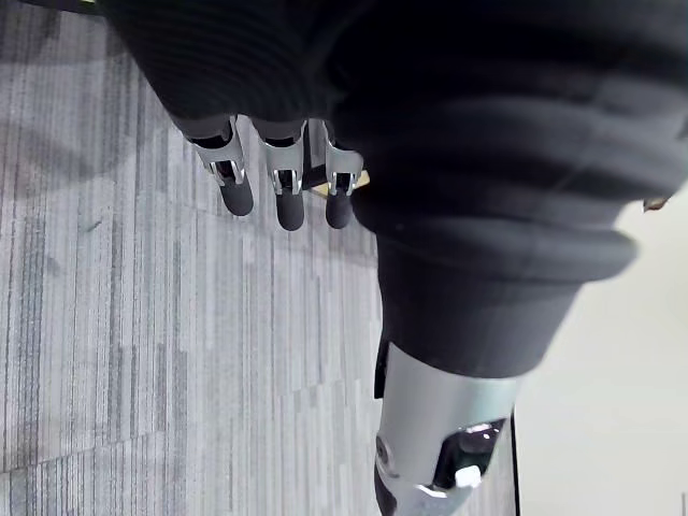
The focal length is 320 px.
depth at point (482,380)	6.8 cm
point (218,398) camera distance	75.3 cm
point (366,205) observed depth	7.4 cm
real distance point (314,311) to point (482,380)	99.2 cm
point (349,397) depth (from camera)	112.9 cm
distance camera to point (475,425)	7.1 cm
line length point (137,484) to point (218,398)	20.0 cm
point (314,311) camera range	104.2 cm
